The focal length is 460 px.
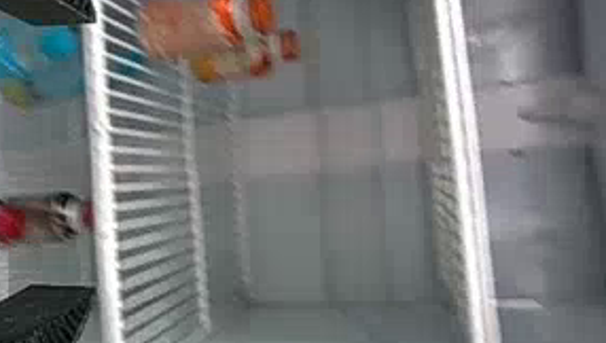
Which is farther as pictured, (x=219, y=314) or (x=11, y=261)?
(x=11, y=261)

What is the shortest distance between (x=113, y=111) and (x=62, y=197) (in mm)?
241

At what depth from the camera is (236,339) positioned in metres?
0.53

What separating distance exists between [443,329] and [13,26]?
1.823 ft

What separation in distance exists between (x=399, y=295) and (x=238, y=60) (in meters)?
0.39

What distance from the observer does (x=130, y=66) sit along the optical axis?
447 millimetres

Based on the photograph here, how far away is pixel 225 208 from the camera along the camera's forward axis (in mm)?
689

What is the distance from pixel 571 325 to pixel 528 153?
0.713ft

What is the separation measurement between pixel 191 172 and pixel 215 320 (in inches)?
7.83

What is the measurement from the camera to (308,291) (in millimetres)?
696

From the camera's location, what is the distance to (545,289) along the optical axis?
621mm

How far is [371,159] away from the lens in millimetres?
656

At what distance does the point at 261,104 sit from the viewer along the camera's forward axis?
70.6 centimetres

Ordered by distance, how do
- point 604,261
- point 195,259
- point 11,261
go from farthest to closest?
point 11,261 → point 604,261 → point 195,259

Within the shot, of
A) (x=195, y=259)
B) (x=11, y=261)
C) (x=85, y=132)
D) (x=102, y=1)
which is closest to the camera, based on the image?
(x=102, y=1)

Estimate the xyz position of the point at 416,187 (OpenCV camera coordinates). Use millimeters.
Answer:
(157, 22, 663)

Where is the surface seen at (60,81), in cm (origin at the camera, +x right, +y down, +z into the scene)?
(-29.1, -10.8, 52.3)

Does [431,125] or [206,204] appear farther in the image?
[206,204]

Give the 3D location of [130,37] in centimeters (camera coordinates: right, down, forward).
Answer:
(-17.3, -13.5, 44.2)

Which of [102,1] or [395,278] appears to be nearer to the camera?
[102,1]

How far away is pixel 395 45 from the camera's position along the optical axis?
66.1cm

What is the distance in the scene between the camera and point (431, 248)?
659 mm

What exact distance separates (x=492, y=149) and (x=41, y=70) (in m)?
0.55
